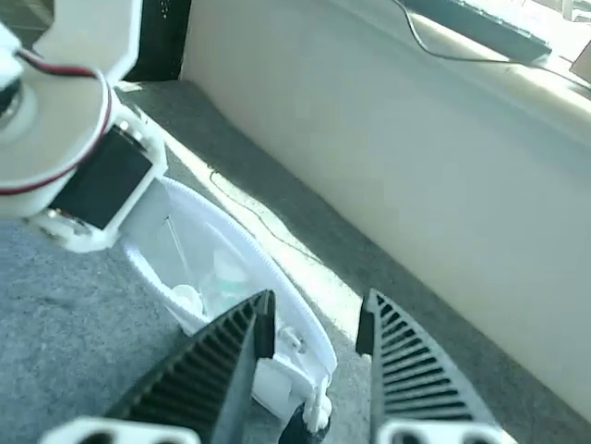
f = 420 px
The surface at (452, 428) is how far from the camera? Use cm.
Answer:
7.5
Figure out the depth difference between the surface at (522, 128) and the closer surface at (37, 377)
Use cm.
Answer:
9.9
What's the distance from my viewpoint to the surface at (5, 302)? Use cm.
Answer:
33.8
